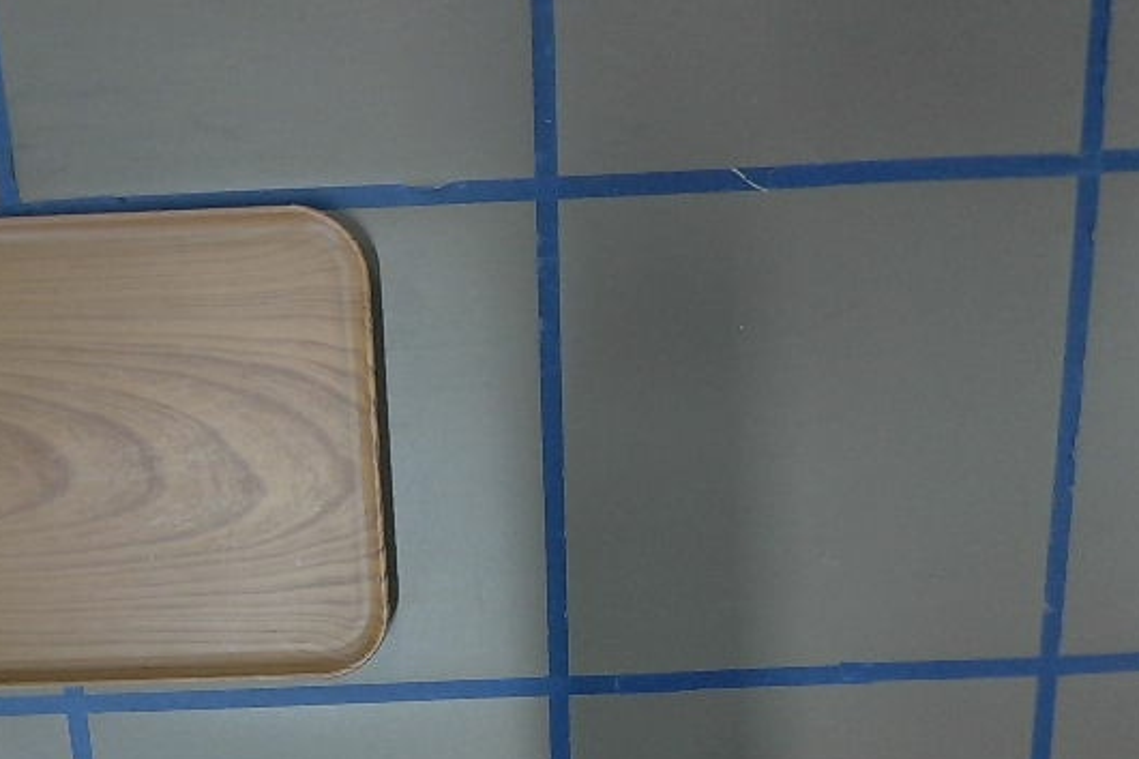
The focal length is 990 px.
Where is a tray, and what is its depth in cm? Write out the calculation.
Position in the image: (82, 440)
Opposite edges: (71, 217), (86, 680)
Span in the image = √((86 − 71)² + (680 − 217)²) = 463 px
True span ≈ 22.5 cm
Depth = focal length × true span / span in the image = 990 × 22.5 / 463 = 48.1 cm
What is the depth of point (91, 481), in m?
0.475
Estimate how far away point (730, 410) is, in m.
0.467
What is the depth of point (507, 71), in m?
0.437
